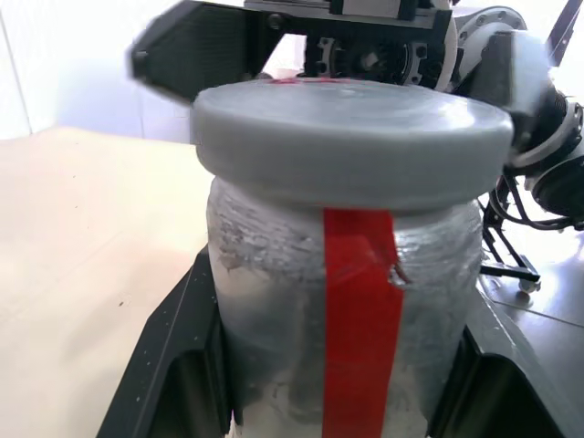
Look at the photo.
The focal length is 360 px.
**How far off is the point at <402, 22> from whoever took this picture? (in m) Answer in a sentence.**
The point at <402, 22> sits 0.113 m from the camera.

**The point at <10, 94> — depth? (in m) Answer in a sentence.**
From the viewpoint of this photo, the point at <10, 94> is 0.722 m away.

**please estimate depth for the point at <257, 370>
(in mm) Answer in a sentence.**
The point at <257, 370> sits 61 mm from the camera.

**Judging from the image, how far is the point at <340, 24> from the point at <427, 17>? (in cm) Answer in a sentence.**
Measured point to point, the point at <340, 24> and the point at <427, 17> are 2.7 cm apart.

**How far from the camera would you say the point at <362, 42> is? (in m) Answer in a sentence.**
The point at <362, 42> is at a depth of 0.121 m.

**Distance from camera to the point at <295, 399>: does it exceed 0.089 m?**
no

